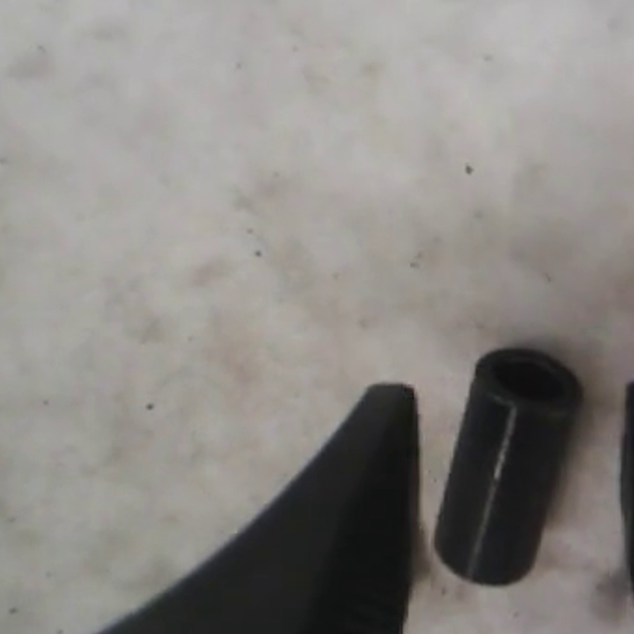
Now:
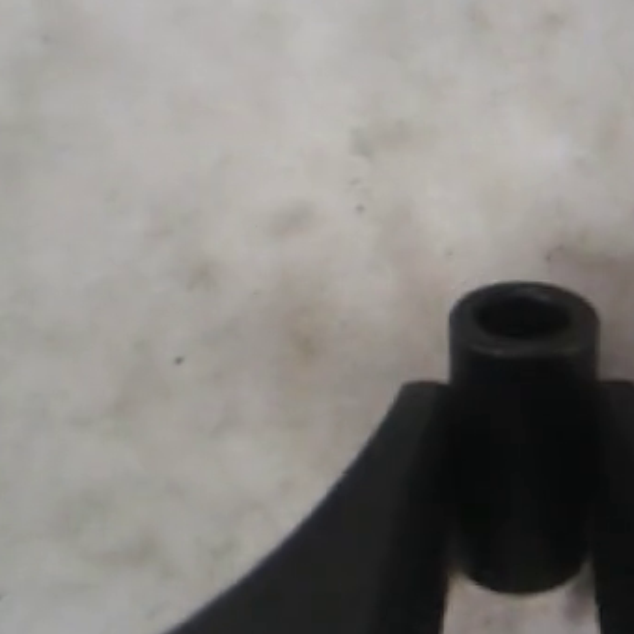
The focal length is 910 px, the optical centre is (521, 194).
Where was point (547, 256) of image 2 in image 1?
[412, 263]
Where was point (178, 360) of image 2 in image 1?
[149, 406]
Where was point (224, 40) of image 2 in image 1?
[130, 135]
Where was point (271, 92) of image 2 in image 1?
[173, 170]
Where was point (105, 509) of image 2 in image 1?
[119, 542]
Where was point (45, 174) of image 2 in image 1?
[22, 268]
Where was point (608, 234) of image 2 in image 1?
[456, 235]
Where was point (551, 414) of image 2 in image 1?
moved
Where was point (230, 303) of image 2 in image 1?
[178, 348]
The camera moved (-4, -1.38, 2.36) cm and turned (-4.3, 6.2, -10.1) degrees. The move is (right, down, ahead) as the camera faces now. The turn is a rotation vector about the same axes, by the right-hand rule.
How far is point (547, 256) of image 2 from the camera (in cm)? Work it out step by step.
Match in image 1: (412, 263)
Lens distortion: small
Without the rotation = (412, 263) rotated by (4.3, -6.2, 10.1) degrees = (307, 166)
Shift in x = 307 - 547 = -240 px
Pixels from centre = 307 - 521 = -214 px
Depth = (focal length * move right - pixels from centre * move ahead) / shift = (910 * (-4) - (-214) * 2.36) / (-240) = (-3640 - (-505.04)) / (-240) = -3134.96 / (-240) = 13.1 cm
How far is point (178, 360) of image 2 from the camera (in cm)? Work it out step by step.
Match in image 1: (149, 406)
Lens distortion: small
Without the rotation = (149, 406) rotated by (4.3, -6.2, 10.1) degrees = (7, 265)
Shift in x = 7 - 178 = -171 px
Pixels from centre = 7 - 521 = -514 px
Depth = (focal length * move right - pixels from centre * move ahead) / shift = (910 * (-4) - (-514) * 2.36) / (-171) = (-3640 - (-1213.04)) / (-171) = -2426.96 / (-171) = 14.2 cm
